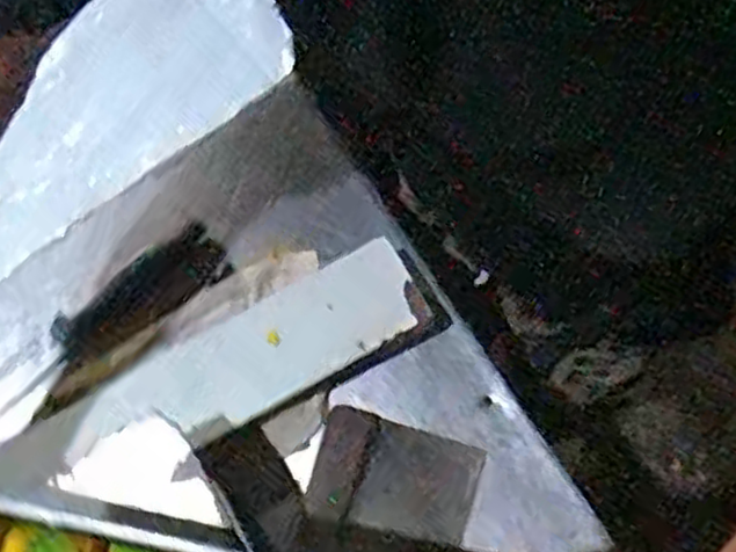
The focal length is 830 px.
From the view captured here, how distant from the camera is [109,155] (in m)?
0.642

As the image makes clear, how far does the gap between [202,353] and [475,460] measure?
0.687 feet

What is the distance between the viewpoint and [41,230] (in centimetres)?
63.3

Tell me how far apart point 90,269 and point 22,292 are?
55 millimetres

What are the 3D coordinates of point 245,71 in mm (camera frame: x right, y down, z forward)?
(-99, -165, 666)

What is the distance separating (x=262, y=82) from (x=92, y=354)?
252mm

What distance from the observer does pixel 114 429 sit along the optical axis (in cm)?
55.9

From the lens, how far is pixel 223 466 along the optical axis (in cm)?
56.3

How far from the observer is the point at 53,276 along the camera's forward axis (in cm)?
62.3

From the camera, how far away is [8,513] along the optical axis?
1.340 ft

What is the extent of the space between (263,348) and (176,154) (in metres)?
0.183

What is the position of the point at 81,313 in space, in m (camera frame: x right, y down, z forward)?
(-0.213, 0.028, 0.612)

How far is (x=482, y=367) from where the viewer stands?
23.93 inches

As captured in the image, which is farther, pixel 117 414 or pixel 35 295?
pixel 35 295

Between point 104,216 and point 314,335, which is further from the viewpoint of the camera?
point 104,216

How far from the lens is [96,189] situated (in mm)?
637

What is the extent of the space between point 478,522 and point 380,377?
12.2cm

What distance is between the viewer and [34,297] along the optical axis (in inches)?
24.39

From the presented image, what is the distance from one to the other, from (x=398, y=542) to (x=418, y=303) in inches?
6.55

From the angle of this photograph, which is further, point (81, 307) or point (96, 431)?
point (81, 307)

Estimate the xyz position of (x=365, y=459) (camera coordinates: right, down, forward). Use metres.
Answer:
(-0.002, 0.131, 0.589)
